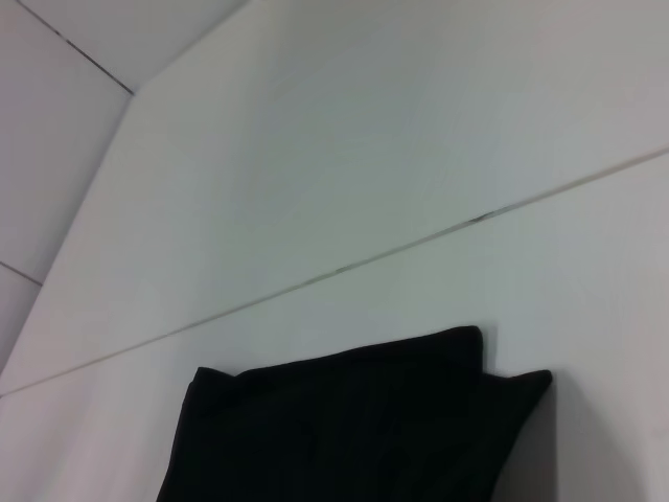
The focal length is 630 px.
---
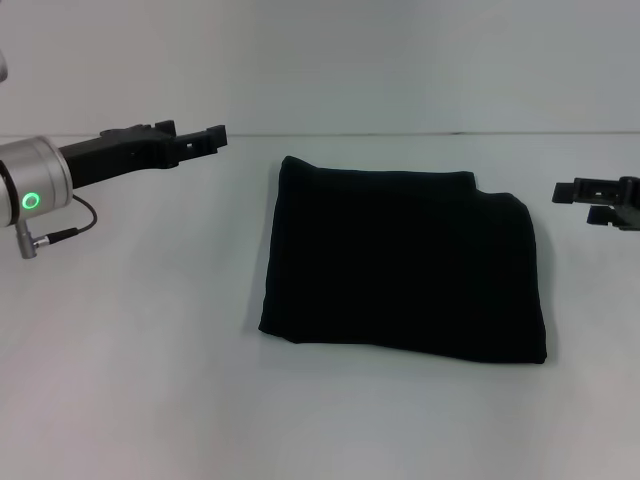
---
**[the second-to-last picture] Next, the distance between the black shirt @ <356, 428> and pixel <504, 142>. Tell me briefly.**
Around 20.4 cm, point to point.

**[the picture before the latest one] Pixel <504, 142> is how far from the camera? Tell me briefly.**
Estimated at 41.2 cm.

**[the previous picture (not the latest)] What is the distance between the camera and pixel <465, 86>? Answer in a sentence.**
Pixel <465, 86> sits about 47.4 cm away.

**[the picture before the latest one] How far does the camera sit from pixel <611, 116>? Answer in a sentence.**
Its depth is about 36.4 cm.

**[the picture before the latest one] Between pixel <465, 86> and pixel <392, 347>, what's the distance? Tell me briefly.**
Somewhere around 21.4 cm.

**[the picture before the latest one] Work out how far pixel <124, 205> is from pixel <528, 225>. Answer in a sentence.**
It's about 62.4 cm.

